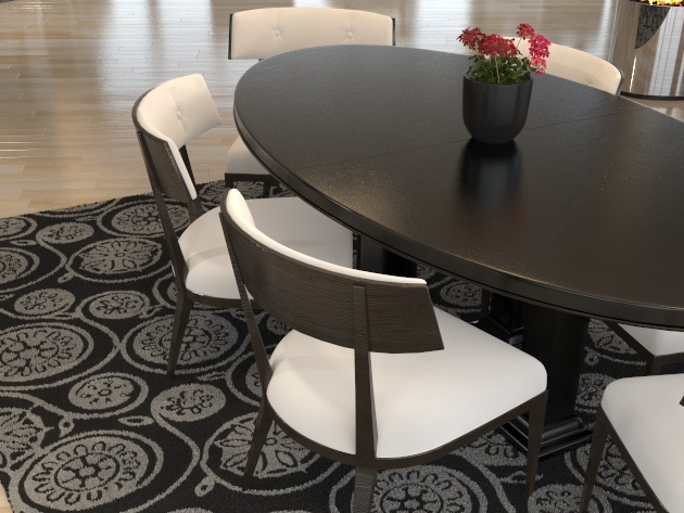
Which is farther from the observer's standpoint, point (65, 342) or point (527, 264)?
point (65, 342)

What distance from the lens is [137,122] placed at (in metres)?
2.60

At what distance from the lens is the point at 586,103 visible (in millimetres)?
2918

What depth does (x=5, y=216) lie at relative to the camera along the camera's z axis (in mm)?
3996

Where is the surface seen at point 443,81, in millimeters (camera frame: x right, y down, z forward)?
(323, -551, 3093)

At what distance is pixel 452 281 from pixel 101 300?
4.07 feet

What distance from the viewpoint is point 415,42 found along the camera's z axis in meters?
6.68

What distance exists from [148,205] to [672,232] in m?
2.51

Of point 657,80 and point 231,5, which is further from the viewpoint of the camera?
point 231,5

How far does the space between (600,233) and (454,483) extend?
2.62ft

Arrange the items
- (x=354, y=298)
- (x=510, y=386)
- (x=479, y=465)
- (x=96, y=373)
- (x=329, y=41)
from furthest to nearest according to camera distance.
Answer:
(x=329, y=41)
(x=96, y=373)
(x=479, y=465)
(x=510, y=386)
(x=354, y=298)

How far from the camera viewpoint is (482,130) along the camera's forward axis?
2548 mm

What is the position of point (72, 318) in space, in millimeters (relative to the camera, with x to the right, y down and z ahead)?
(-896, 208, 3219)

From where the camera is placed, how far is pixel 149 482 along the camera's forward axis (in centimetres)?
247

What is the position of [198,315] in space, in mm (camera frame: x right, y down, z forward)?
(-484, 199, 3245)

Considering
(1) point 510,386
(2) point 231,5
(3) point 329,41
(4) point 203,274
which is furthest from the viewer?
(2) point 231,5

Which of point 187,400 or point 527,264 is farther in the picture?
point 187,400

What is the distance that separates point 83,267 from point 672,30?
3581mm

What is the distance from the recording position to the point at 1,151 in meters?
4.67

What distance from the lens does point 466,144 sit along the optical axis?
2571 millimetres

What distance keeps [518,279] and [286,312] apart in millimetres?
481

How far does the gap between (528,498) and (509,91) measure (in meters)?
1.05

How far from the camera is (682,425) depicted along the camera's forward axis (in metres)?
2.00
